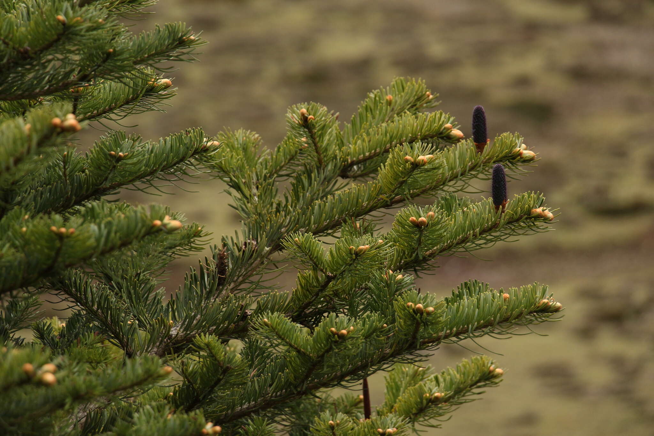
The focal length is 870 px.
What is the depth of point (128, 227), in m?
0.812
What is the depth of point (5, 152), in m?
0.774
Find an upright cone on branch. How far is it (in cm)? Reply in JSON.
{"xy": [499, 187], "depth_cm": 99.7}
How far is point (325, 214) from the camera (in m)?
1.103
